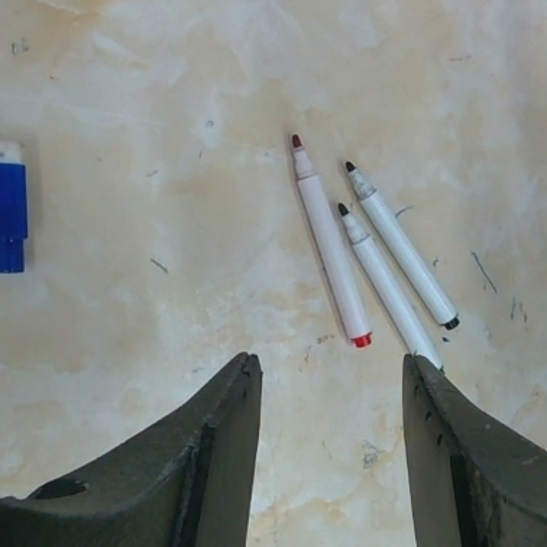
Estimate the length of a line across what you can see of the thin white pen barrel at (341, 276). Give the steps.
True size ≈ 6.7 cm
Edge pixels: (309, 176), (360, 336)
Size in pixels = √((360 - 309)² + (336 - 176)²) = 168 px
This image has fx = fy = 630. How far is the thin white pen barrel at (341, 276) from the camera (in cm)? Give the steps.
Distance from the camera = focal length · true size / size in pixels = 630 · 6.7 / 168 = 25.1 cm
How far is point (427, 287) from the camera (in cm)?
27.0
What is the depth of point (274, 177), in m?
0.244
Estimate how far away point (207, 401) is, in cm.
11.0
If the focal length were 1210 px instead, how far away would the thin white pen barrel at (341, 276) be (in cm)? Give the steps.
Distance from the camera = focal length · true size / size in pixels = 1210 · 6.7 / 168 = 48.3 cm
